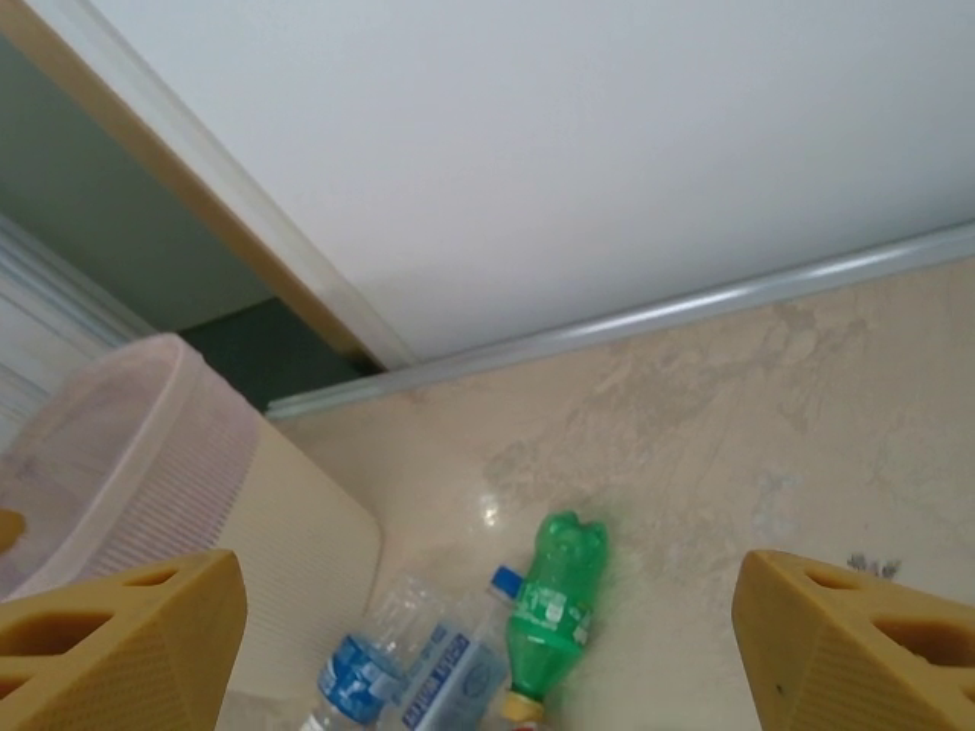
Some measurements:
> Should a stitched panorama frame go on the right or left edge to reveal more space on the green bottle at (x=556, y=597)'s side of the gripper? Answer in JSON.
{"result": "right"}
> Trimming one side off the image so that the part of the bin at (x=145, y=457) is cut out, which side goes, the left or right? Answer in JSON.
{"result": "left"}
